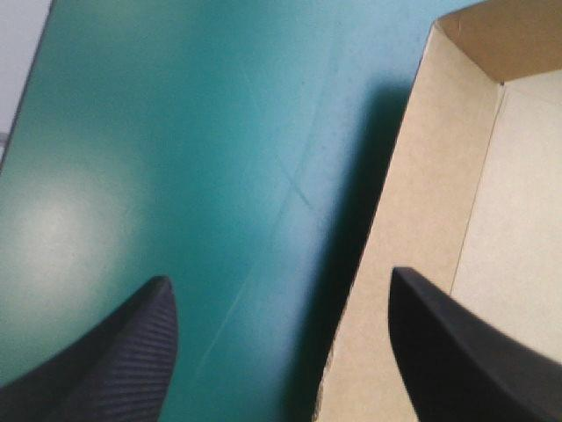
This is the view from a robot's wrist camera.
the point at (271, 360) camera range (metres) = 0.304
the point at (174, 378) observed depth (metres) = 0.293
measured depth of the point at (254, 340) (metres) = 0.303
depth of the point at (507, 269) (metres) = 0.334
